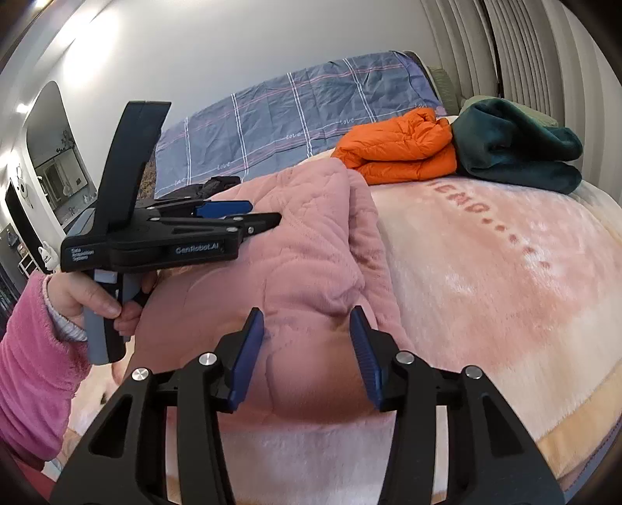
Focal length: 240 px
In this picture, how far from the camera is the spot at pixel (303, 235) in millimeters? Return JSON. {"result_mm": 154}
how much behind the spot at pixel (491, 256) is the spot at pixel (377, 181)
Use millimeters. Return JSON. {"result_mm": 184}
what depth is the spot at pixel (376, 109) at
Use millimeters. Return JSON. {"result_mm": 909}
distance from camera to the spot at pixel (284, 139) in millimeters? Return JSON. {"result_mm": 990}
